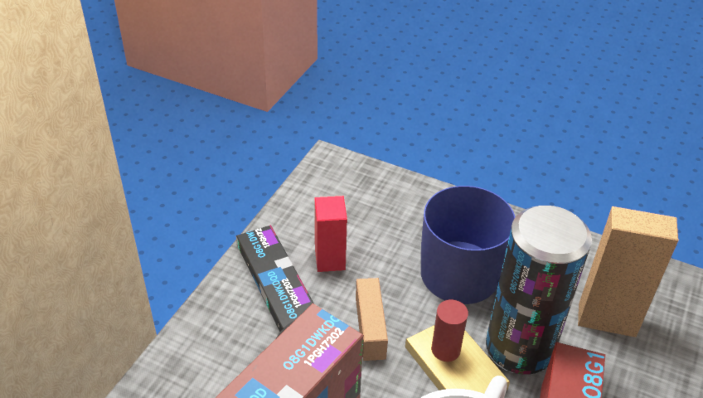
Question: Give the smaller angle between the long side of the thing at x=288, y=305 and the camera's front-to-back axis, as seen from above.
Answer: 26°.

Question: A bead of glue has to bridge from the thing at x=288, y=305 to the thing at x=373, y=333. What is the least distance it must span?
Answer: 3.0 centimetres.

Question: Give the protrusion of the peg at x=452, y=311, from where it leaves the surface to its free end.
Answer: 4.5 centimetres.

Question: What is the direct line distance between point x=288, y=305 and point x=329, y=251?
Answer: 5.9 centimetres.

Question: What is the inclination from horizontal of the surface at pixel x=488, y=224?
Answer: 87°.

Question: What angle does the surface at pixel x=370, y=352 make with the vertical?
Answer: 0°.

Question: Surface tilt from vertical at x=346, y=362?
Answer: 0°.

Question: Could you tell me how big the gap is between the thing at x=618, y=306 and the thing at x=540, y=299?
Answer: 2.9 centimetres.

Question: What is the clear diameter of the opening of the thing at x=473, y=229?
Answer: 7.0 centimetres.

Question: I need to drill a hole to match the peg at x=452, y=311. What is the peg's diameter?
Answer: 2.2 centimetres.

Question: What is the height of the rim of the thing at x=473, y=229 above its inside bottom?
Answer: 6.3 centimetres.

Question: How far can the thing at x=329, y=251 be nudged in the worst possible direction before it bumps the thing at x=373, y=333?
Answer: 3.1 centimetres.

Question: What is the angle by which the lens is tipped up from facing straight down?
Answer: 46°.

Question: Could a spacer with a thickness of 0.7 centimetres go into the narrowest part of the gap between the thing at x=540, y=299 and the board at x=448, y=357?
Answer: No.

